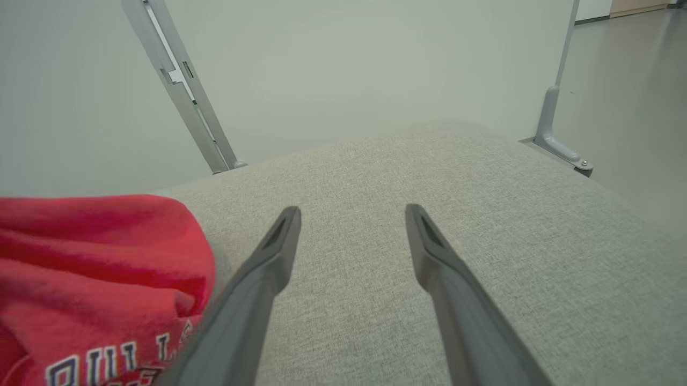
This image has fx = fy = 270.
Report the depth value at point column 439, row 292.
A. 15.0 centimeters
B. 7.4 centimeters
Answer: B
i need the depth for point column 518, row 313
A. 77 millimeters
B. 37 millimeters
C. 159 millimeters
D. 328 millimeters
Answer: C
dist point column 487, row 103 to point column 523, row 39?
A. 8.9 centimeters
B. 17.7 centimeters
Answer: B
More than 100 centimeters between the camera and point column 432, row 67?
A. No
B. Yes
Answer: A
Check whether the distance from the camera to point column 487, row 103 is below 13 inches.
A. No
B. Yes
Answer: A
